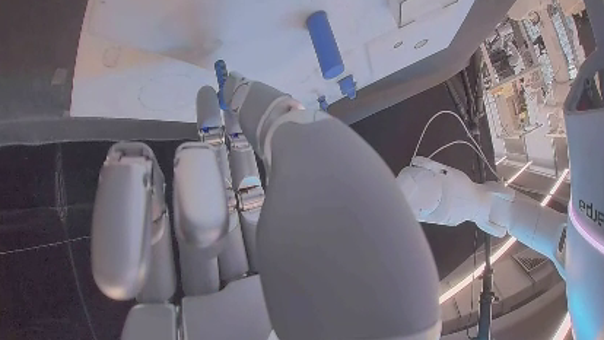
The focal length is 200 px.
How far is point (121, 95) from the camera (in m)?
0.144
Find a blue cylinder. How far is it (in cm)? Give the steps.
Location: (330, 60)
Edge pixels: (315, 14), (335, 76)
Apparent size = √((335 - 315)² + (76 - 14)²) = 65 px
True size ≈ 4.2 cm
Depth = focal length × true size / apparent size = 200 × 4.2 / 65 = 12.9 cm
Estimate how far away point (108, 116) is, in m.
0.160
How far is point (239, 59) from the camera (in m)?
0.164
